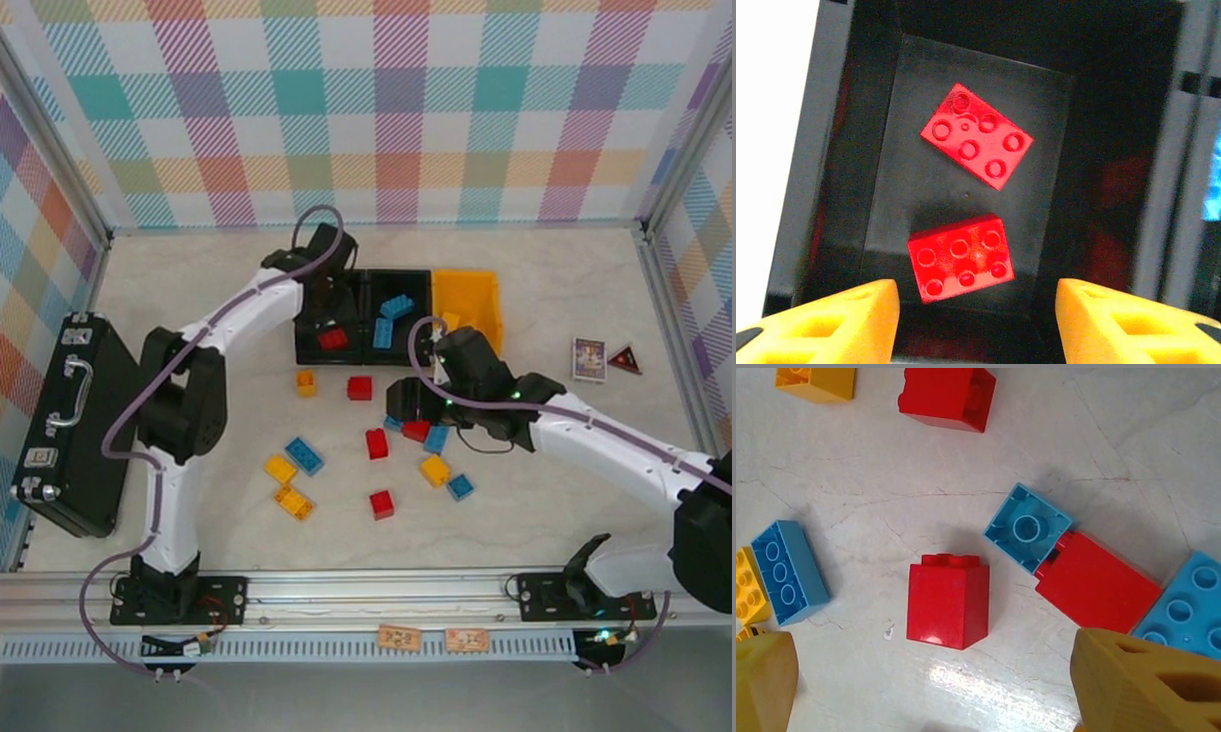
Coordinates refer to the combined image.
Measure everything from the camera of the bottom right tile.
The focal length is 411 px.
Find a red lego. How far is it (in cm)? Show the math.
Position in the image: (947, 601)
Opposite edges: (947, 646), (950, 553)
Span in pixels = sqrt((950 - 947)^2 + (646 - 553)^2) = 93 px
True span: about 4.4 cm
Distance from the camera = focal length * true span / span in pixels = 411 * 4.4 / 93 = 19.4 cm
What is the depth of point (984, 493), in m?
0.227
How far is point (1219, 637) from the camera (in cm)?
15.3
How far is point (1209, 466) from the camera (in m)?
0.176
